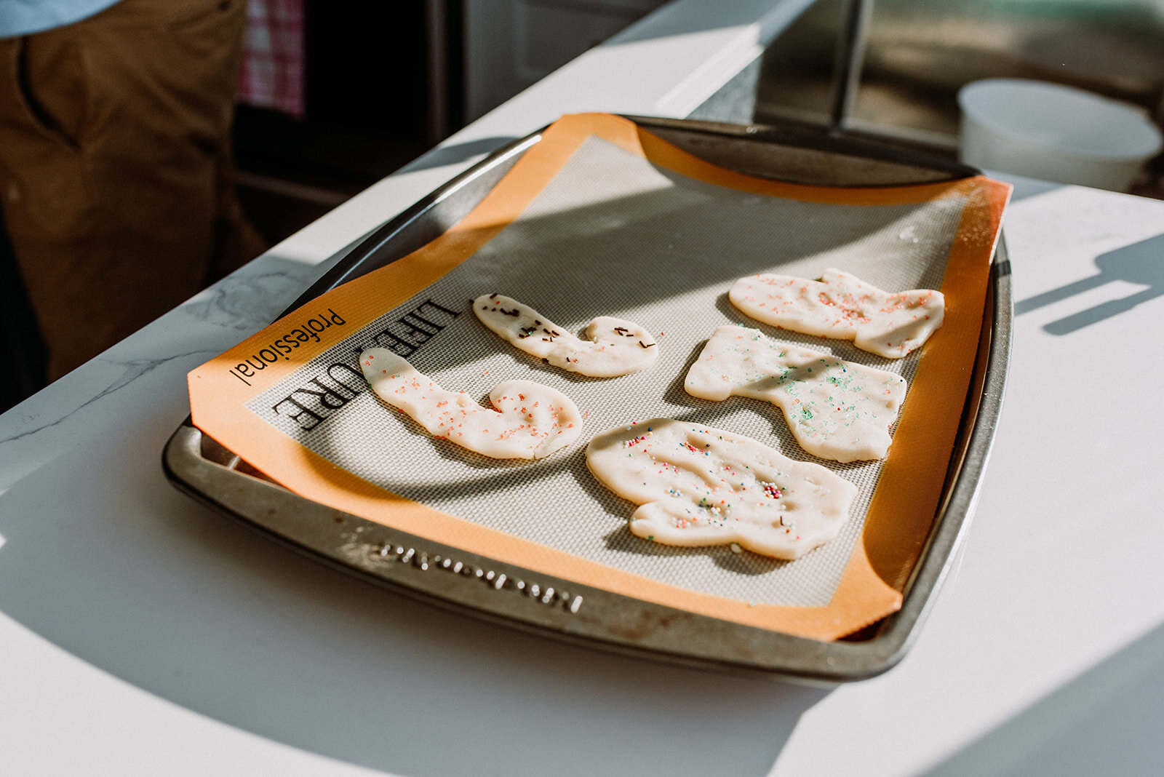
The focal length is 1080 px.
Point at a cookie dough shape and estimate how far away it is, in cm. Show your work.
Position in the image: (719, 489)
Edges: (586, 454), (844, 519)
Size in pixels = √((844 - 586)² + (519 - 454)²) = 266 px
Real size ≈ 13.2 cm
Depth = focal length × real size / size in pixels = 1080 × 13.2 / 266 = 53.6 cm
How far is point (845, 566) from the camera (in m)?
0.492
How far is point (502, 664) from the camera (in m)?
0.454
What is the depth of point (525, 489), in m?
0.535
